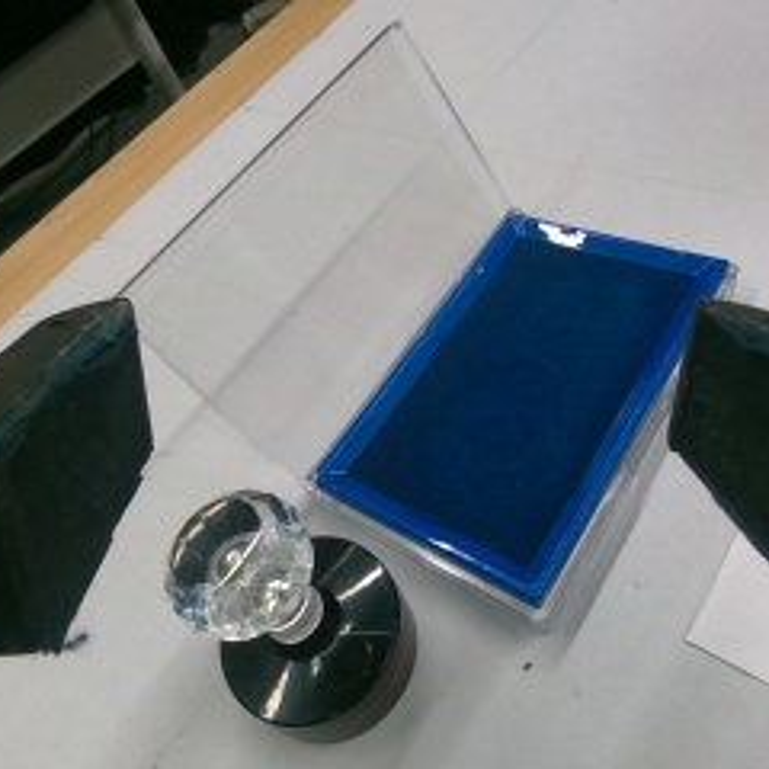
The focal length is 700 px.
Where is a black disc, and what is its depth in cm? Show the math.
Pixel: (322, 687)
Edges: (267, 722), (391, 580)
Apparent size = √((391 − 267)² + (722 − 580)²) = 189 px
Physical size ≈ 4.8 cm
Depth = focal length × physical size ÷ apparent size = 700 × 4.8 ÷ 189 = 17.8 cm
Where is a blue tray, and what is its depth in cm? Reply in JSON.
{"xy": [475, 456], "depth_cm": 21.5}
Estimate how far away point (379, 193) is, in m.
0.244
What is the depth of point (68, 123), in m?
1.641
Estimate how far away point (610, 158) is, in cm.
30.0
